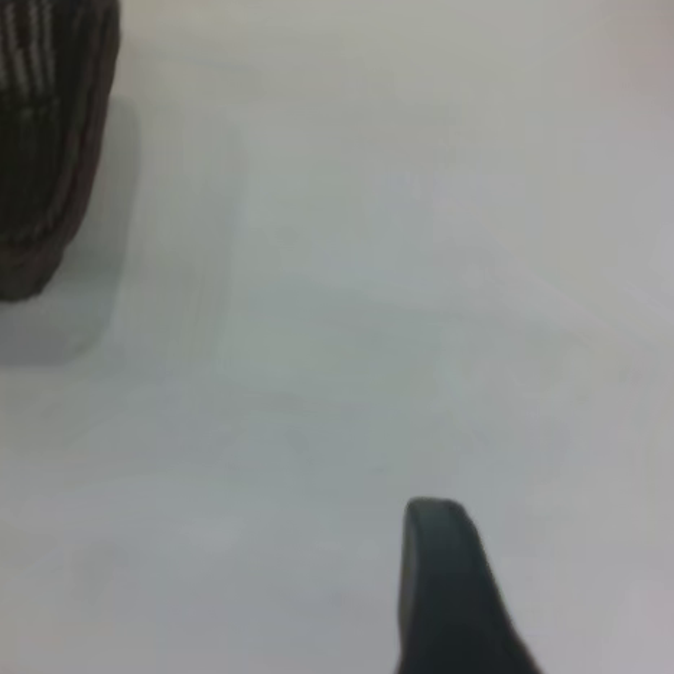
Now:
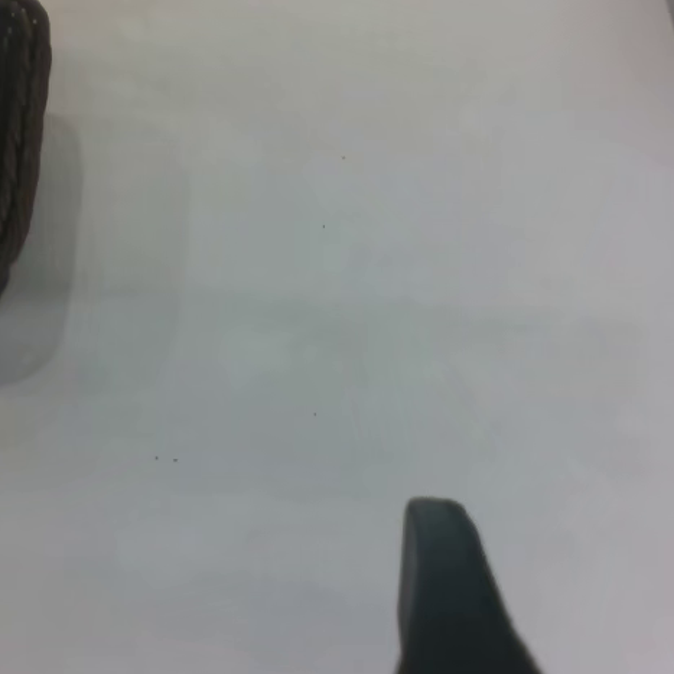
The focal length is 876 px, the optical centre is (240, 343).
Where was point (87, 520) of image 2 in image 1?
[122, 506]
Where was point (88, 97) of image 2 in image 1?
[153, 83]
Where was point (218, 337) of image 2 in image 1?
[266, 332]
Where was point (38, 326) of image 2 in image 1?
[87, 309]
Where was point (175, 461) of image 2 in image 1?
[214, 454]
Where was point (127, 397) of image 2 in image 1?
[171, 386]
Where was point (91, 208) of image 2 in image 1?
[148, 194]
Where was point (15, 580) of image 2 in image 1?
[47, 560]
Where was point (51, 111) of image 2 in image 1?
[116, 94]
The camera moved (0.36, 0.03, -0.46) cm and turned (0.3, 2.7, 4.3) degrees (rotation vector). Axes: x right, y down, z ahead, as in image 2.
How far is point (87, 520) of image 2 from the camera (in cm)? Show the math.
Same point in image 1: (122, 506)
Lens distortion: small
Without the rotation = (122, 506) rotated by (-0.3, -2.7, -4.3) degrees = (92, 522)
Parallax in x = 92 - 87 = 5 px, too small to triangulate
Depth by eye ≈ 44.1 cm
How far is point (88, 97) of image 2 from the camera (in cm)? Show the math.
Same point in image 1: (153, 83)
Lens distortion: small
Without the rotation = (153, 83) rotated by (-0.3, -2.7, -4.3) degrees = (92, 95)
Parallax in x = 92 - 88 = 4 px, too small to triangulate
Depth by eye ≈ 58.8 cm
